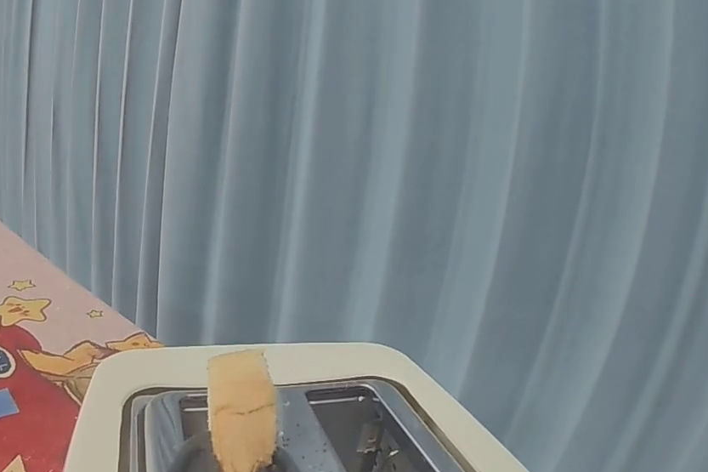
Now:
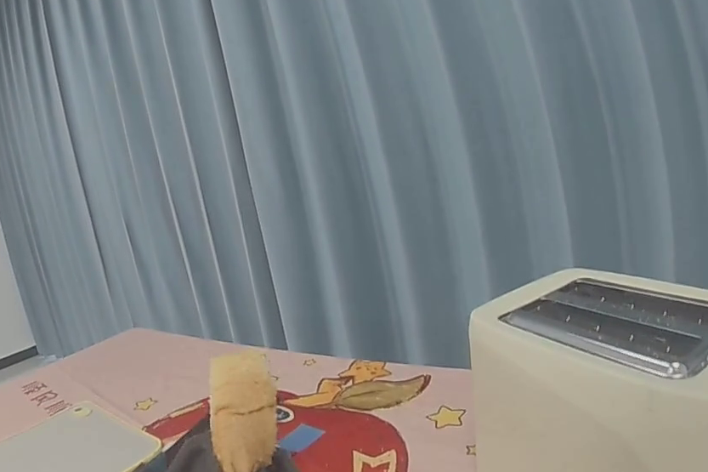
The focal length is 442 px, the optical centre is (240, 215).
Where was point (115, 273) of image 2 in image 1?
[33, 155]
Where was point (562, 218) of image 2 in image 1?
[490, 253]
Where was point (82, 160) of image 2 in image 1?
[35, 28]
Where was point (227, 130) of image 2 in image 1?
[167, 31]
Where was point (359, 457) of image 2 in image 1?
[15, 467]
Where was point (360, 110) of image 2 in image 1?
[308, 47]
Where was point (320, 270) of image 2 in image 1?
[214, 216]
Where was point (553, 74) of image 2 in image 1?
[544, 76]
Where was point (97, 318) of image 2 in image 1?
[9, 197]
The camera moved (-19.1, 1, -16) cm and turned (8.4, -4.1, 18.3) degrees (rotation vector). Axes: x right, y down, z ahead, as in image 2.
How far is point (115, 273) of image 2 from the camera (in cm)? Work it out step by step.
In image 1: (33, 155)
Lens distortion: too large to triangulate
Estimated depth ≈ 216.4 cm
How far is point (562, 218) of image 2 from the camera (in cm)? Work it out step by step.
In image 1: (490, 253)
Lens distortion: too large to triangulate
Estimated depth ≈ 76.7 cm
